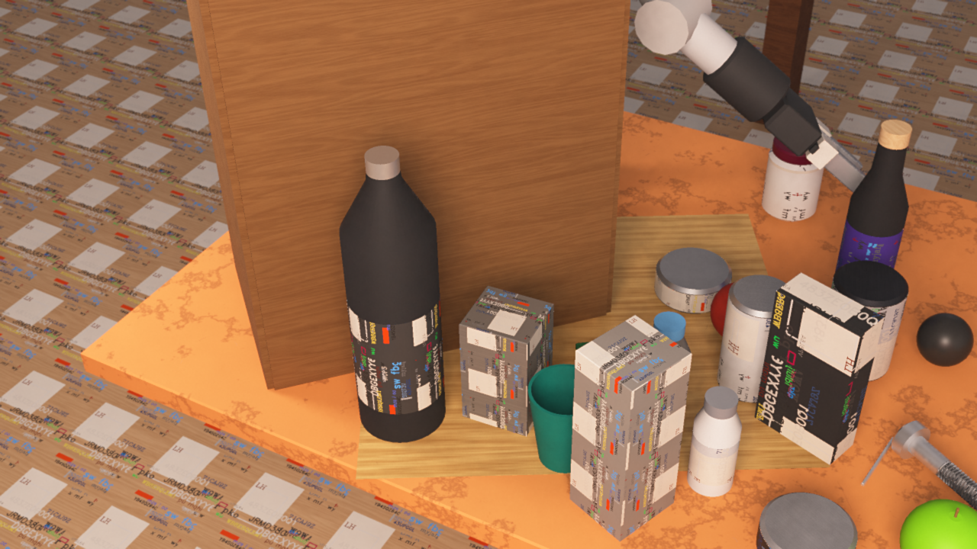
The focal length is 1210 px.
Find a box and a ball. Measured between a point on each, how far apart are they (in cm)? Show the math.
Box: pixel (627, 425), depth ≈ 101.2 cm
Ball: pixel (945, 339), depth ≈ 124.5 cm
Gap across the image ≈ 35.8 cm
Depth gap = 124.5 − 101.2 = 23.3 cm
Straight-line distance = √(gap across the image² + depth gap²) = √(35.8² + 23.3²) = 42.7 cm
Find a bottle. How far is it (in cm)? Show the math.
Position in the image: (878, 202)
Edge pixels: (867, 260), (897, 120)
Apparent span = √((897 − 867)² + (260 − 120)²) = 143 px
Actual span ≈ 15.5 cm
Depth = focal length × actual span ÷ apparent span = 1210 × 15.5 ÷ 143 = 131.2 cm
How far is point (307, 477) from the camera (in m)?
2.018
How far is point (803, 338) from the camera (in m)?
1.123
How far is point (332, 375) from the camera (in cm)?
127.9
